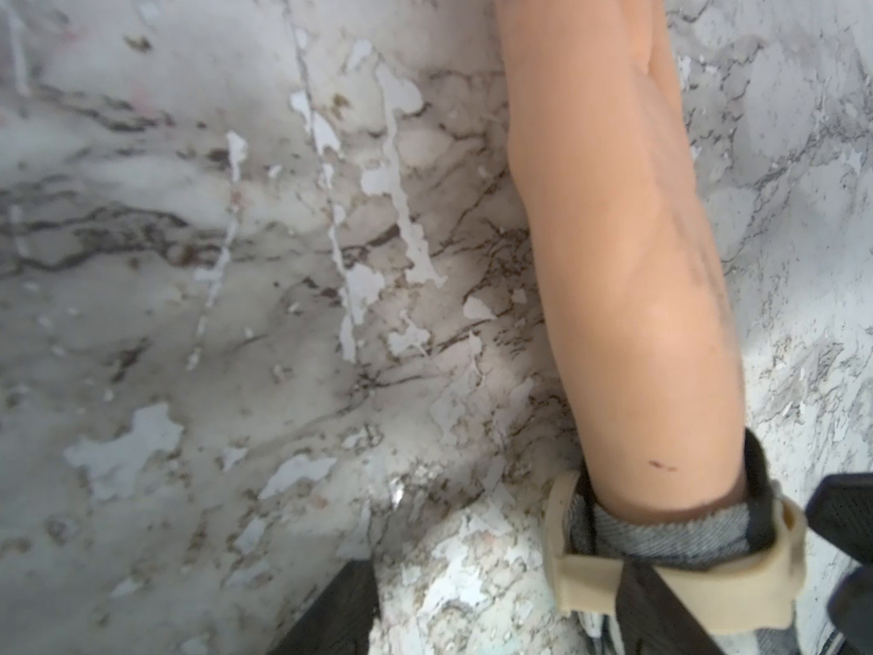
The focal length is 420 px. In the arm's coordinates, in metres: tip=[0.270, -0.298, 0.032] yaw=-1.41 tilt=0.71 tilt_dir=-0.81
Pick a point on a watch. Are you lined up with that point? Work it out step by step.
Watch: pixel (719, 586)
Where the gripper would land, going straight down: (448, 537)
Offset right in the image ≈ 0.038 m
Offset up in the image ≈ 0.000 m
Image right, in the arm's axes = (cos(yaw), sin(yaw)) = (cos(-1.41), sin(-1.41)) = (0.160, -0.987)
Image up, in the arm's axes = (-sin(yaw), cos(yaw)) = (0.987, 0.160)
Move = offset right × image right + offset up × image up = 0.038 × (0.160, -0.987) + 0.000 × (0.987, 0.160) = (0.006, -0.038) m
Target = tip + move = (0.270, -0.298) + (0.006, -0.038) = (0.276, -0.336) m
Distance to move = √(0.006² + (-0.038)²) = 0.038 m
Lined up (within 0.02 m)? 0.038 ≥ 0.02, so no
